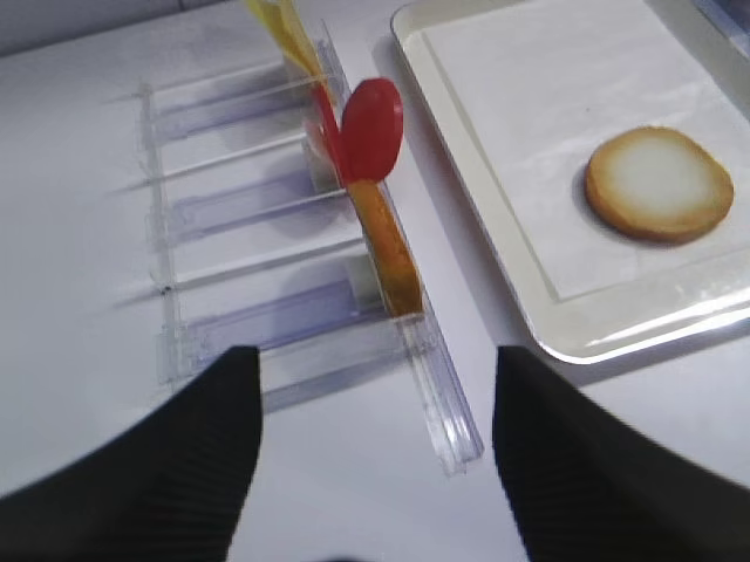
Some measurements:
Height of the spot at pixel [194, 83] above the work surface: 0 mm.
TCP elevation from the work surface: 246 mm.
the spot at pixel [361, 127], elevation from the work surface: 59 mm.
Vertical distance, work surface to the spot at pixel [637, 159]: 16 mm.
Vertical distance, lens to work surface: 364 mm.
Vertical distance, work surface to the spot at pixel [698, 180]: 16 mm.
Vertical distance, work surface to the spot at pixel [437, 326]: 0 mm.
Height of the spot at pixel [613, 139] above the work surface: 17 mm.
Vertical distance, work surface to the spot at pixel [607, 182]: 16 mm.
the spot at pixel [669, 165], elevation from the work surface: 16 mm.
